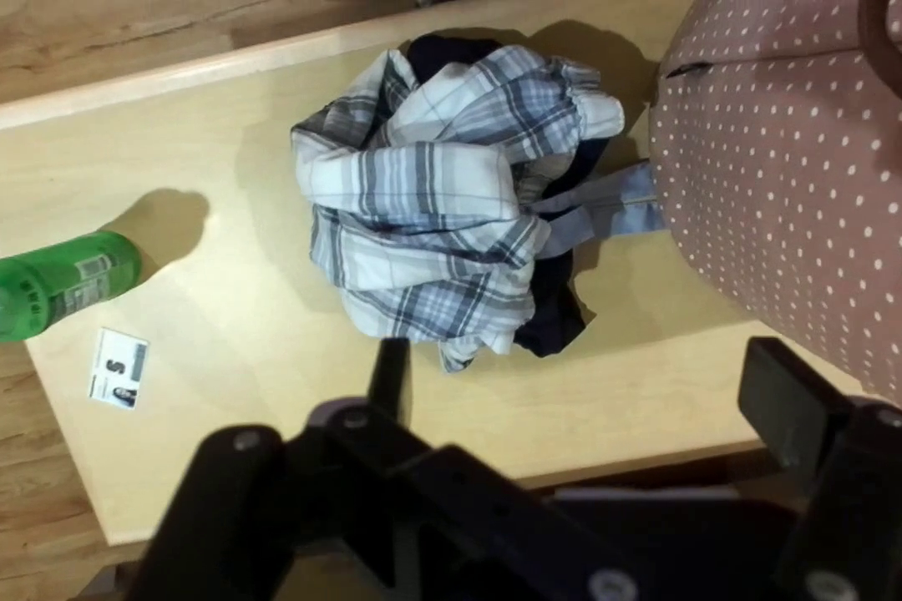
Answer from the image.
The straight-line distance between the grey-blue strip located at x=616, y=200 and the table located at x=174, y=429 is 54 centimeters.
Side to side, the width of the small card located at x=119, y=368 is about 5 centimeters.
